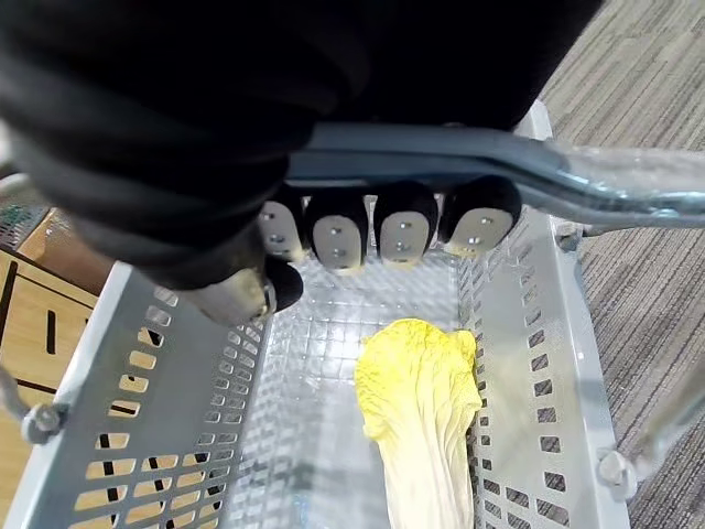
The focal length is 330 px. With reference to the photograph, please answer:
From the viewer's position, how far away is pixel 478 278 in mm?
275

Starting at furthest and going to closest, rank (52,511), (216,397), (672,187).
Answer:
(216,397)
(52,511)
(672,187)

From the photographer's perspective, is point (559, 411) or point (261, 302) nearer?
point (261, 302)

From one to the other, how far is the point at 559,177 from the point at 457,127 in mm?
25

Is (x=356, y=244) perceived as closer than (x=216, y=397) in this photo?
Yes

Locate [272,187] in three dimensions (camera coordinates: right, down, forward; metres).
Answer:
(-0.014, -0.017, 0.063)

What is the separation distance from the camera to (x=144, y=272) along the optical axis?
2.67 inches

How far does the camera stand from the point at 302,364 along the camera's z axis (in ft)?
1.13

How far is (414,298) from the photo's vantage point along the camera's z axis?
0.36 metres

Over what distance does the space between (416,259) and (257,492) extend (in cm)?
30.2

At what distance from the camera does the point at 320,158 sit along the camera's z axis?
73 mm

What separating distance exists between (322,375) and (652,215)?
0.987 feet

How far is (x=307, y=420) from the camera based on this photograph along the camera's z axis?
32.0cm

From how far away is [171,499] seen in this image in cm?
22.9

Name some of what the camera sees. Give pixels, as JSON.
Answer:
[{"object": "basket", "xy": [144, 387]}]

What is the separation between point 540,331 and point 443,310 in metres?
0.17

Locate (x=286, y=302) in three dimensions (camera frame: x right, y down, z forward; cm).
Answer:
(-1.9, 0.8, 10.8)

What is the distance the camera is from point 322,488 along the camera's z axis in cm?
29.4
